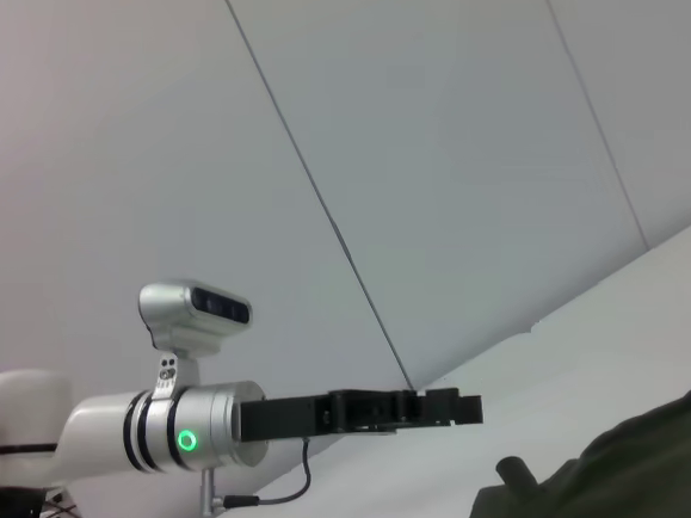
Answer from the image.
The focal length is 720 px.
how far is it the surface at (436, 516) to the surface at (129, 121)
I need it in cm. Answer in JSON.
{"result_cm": 51.5}
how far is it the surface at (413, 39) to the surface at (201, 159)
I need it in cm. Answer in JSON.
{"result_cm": 29.3}
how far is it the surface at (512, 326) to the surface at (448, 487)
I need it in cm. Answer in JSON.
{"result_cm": 36.2}
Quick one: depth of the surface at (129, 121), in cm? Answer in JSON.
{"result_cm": 79.3}
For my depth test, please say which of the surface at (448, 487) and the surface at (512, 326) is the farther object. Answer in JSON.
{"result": "surface at (512, 326)"}
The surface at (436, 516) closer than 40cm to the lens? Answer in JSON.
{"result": false}
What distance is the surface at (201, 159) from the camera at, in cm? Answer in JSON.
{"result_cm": 81.8}
